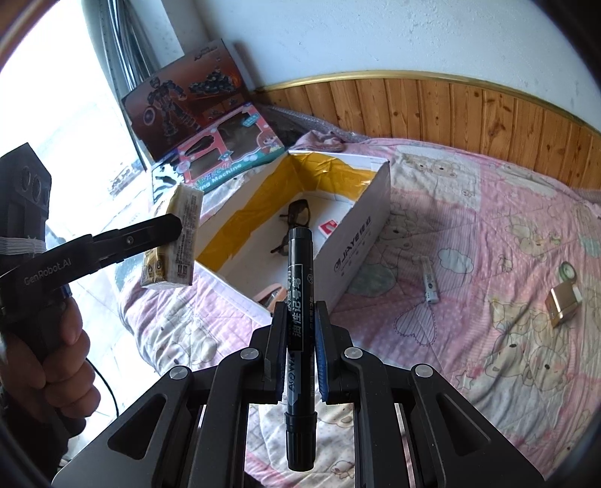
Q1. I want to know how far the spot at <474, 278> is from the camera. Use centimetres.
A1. about 28.2 cm

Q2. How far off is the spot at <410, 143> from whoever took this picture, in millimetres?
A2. about 563 mm

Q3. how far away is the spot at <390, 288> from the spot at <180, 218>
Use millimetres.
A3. about 295 mm

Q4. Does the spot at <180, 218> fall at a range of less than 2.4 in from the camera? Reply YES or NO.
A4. NO

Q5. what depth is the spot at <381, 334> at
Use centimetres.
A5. about 28.2 cm

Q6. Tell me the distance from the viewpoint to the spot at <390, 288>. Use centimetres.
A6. about 32.5 cm

